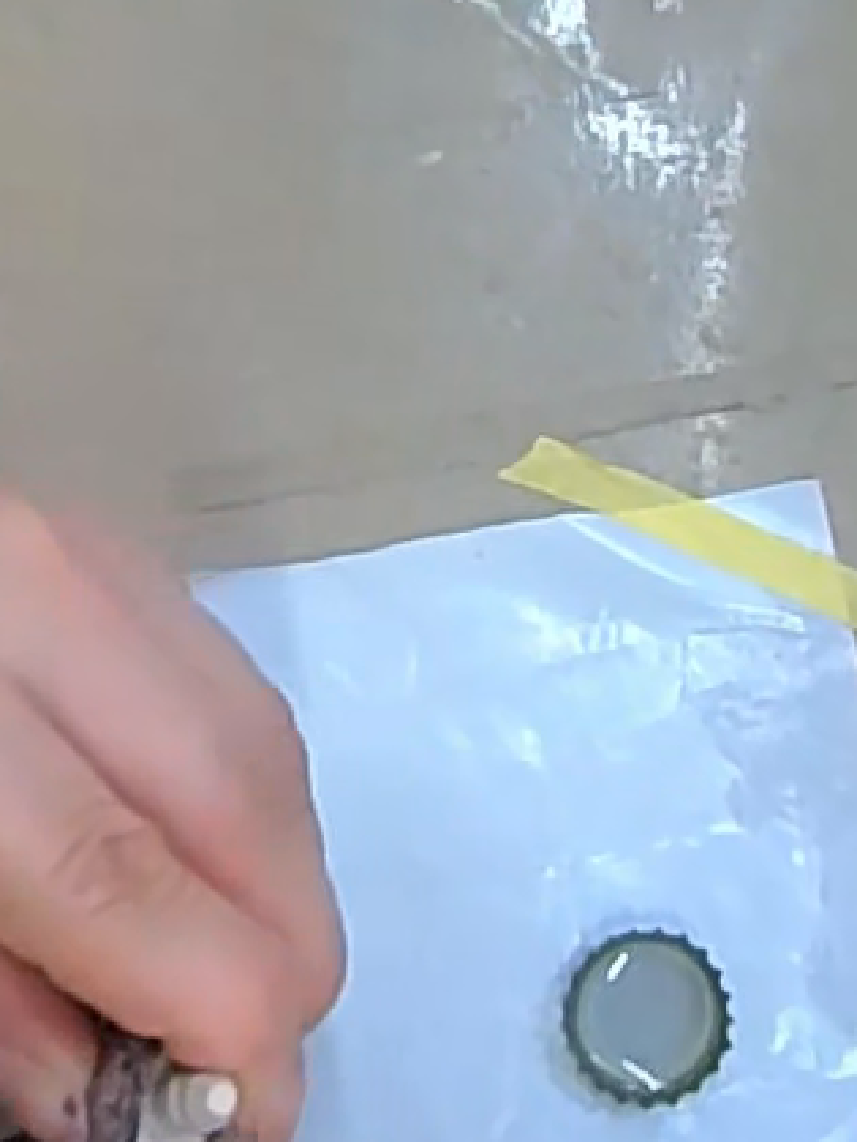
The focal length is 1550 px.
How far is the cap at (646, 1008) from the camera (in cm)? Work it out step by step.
Edge pixels: (645, 930), (645, 1108)
Physical span ~ 3.1 cm
Span in the image = 1108 - 930 = 178 px
Depth = focal length * physical span / span in the image = 1550 * 3.1 / 178 = 27.0 cm
